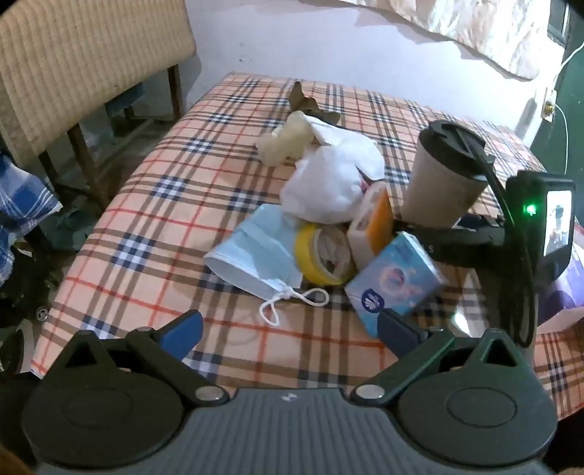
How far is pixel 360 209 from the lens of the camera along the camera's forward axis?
245 mm

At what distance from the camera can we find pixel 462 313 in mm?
235

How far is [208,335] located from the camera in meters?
0.21

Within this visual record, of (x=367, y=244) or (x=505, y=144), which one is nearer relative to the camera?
(x=367, y=244)

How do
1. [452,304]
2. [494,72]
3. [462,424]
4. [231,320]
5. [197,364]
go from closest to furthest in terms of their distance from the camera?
[462,424] < [197,364] < [231,320] < [452,304] < [494,72]

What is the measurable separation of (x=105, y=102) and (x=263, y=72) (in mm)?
663

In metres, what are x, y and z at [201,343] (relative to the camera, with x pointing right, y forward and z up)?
(-0.074, 0.204, -0.075)

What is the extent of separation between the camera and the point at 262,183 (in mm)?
332

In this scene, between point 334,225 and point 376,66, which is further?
point 376,66

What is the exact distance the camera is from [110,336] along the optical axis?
0.19 m

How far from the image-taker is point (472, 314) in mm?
235

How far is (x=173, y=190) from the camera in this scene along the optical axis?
0.31 m

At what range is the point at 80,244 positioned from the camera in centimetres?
71.5

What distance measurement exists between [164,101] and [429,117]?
1132mm

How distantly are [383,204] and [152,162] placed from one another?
12.06 inches

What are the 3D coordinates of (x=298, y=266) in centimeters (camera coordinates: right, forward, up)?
(0.5, 23.1, -1.3)

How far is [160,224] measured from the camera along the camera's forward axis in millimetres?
274

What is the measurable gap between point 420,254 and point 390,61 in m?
1.03

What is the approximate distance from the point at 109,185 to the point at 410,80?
4.264 feet

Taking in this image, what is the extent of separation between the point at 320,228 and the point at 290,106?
32.5 centimetres

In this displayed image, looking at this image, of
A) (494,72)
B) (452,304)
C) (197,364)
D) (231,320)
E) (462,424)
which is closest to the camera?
(462,424)

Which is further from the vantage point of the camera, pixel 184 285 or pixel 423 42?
pixel 423 42

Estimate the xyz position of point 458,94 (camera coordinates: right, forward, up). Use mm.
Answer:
(706, 860, 662)
